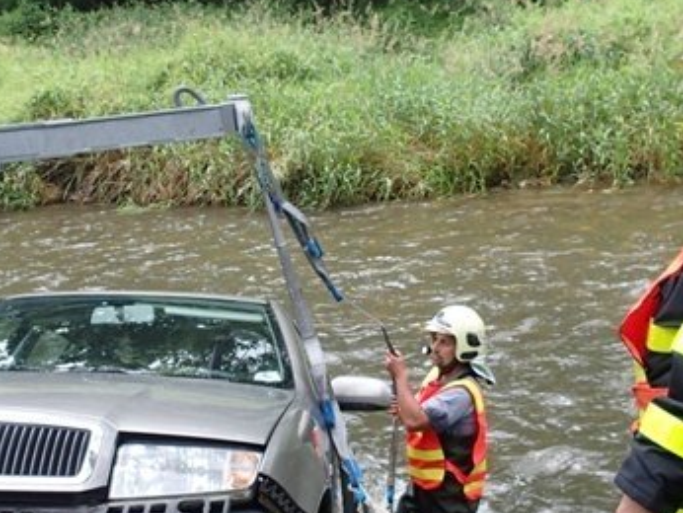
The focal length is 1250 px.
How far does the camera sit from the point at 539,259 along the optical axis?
484 inches

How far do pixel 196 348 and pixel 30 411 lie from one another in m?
1.33

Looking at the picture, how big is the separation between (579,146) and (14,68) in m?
11.0

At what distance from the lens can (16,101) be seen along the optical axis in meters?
20.1

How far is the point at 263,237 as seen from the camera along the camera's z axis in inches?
569

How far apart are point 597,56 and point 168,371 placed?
14550 millimetres

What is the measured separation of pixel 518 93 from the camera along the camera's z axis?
55.1 feet

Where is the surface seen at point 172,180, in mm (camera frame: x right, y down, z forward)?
(-2234, -1004, 16531)

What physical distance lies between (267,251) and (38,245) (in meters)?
3.04

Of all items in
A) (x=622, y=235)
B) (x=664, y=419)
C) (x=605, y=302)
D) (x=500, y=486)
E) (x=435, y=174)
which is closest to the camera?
(x=664, y=419)

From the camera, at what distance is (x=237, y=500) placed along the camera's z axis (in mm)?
3473

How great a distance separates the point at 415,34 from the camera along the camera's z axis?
936 inches

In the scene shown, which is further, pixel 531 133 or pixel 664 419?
pixel 531 133

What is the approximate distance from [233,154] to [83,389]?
12410 mm

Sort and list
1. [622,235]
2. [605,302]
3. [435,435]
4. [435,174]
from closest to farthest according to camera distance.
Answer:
1. [435,435]
2. [605,302]
3. [622,235]
4. [435,174]

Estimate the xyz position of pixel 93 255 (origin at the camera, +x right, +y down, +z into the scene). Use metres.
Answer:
(-2.81, -0.01, 14.16)

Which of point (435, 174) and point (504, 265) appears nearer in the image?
point (504, 265)

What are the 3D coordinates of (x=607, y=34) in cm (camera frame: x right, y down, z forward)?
(395, -330, 1863)

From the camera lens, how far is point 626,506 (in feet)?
8.52

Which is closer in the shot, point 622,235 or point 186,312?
point 186,312

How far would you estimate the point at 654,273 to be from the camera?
11078 mm

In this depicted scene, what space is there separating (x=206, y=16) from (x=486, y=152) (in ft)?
37.8

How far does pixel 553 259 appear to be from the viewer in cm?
1224
